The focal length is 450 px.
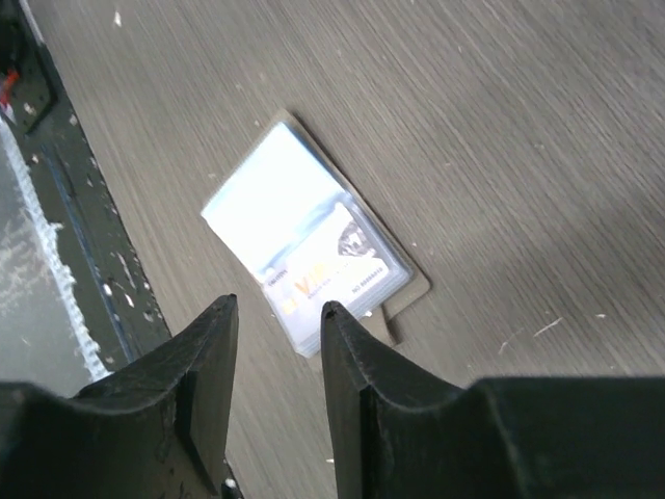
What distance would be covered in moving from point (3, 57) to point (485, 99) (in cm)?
49.1

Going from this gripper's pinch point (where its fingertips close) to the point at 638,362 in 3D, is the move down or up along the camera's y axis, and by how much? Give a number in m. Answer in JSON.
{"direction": "down", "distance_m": 0.036}

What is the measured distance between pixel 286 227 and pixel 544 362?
17.5 cm

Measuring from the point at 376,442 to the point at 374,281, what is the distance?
21.7 cm

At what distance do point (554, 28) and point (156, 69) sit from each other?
11.93 inches

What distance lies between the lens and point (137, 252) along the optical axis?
0.400 m

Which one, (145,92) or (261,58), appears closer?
(261,58)

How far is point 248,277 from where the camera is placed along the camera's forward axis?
0.343 meters

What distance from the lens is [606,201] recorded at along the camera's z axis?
0.786ft

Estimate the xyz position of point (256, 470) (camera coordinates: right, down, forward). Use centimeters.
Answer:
(-6.1, 17.5, 34.9)

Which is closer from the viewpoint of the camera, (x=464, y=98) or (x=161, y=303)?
(x=464, y=98)

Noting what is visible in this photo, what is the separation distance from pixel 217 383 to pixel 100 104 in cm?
40.9

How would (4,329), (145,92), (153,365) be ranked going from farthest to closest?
(4,329)
(145,92)
(153,365)

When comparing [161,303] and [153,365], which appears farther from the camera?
[161,303]

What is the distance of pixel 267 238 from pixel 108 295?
21.1 centimetres

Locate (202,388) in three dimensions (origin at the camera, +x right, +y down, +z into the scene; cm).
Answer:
(-2.5, 2.7, 8.4)

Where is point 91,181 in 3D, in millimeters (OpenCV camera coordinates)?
(-241, -68, 427)

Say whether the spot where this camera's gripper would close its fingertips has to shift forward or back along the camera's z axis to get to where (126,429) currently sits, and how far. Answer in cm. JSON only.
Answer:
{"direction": "back", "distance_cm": 10.3}

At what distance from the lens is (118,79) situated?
1.319ft

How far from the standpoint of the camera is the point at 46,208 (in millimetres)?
459

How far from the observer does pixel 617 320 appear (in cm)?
23.9

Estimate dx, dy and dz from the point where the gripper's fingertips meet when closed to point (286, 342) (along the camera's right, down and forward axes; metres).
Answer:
(-0.016, 0.049, 0.182)

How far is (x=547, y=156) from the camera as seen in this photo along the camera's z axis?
250 millimetres

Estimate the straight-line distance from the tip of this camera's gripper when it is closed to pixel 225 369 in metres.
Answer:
0.034

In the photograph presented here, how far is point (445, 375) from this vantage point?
0.279 meters

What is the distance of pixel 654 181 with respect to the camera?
0.756ft

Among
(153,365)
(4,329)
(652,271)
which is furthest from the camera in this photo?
(4,329)
